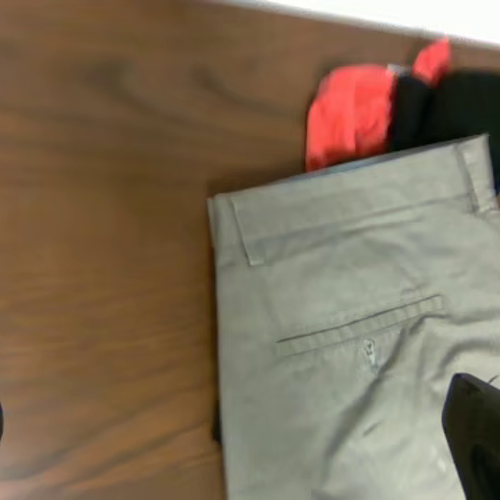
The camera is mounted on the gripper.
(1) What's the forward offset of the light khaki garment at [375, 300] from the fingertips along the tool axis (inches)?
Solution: 7.8 inches forward.
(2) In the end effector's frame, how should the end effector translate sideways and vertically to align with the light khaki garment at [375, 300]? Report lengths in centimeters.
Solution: It's 10.8 centimeters to the right and 9.2 centimeters down in the gripper's frame.
